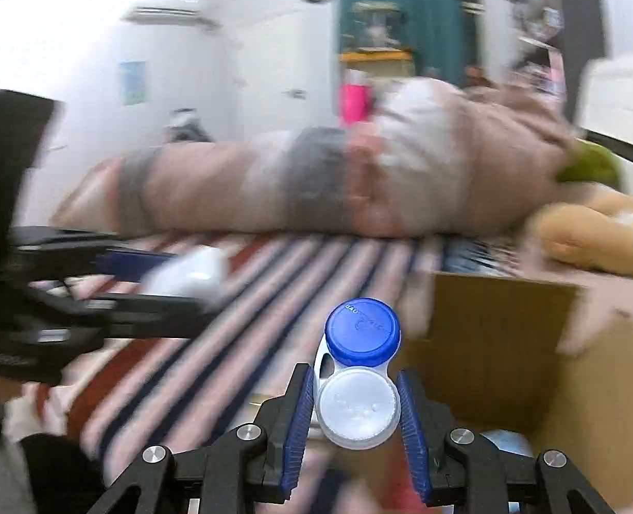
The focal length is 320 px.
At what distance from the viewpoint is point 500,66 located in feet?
7.058

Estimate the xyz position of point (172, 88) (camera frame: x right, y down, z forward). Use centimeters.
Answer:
(-142.4, -166.1, 254.3)

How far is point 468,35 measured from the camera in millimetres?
2149

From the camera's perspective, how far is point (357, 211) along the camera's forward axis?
0.690m

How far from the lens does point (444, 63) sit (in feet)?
7.507

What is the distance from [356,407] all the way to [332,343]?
2.6 cm

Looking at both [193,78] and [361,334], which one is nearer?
[361,334]

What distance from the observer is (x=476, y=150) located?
534 mm

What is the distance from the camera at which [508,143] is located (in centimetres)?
51.3

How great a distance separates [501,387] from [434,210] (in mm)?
451

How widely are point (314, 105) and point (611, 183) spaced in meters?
2.986

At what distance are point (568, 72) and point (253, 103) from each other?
317.9 centimetres

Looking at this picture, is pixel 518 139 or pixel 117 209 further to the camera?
pixel 117 209

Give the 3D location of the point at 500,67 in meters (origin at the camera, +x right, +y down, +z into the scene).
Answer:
(1.598, -1.818, 2.162)

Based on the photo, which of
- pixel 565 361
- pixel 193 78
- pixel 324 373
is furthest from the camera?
pixel 193 78

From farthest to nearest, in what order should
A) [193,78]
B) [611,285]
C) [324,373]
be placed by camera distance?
[193,78] → [611,285] → [324,373]

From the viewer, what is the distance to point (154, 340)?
1.485ft

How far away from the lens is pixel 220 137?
3.260 metres

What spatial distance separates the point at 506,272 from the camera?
51.8 centimetres

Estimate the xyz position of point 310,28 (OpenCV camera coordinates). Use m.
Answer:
(-0.134, -2.401, 2.679)

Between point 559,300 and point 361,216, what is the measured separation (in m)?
0.528

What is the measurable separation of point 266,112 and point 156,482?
147.44 inches

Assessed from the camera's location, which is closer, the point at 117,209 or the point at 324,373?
the point at 324,373
